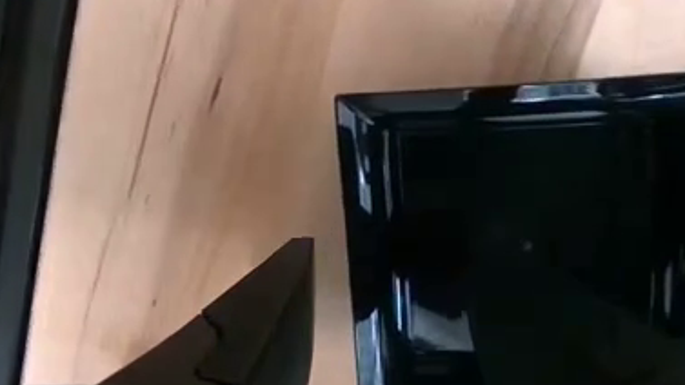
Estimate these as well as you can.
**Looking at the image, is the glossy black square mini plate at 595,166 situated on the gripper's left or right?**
right

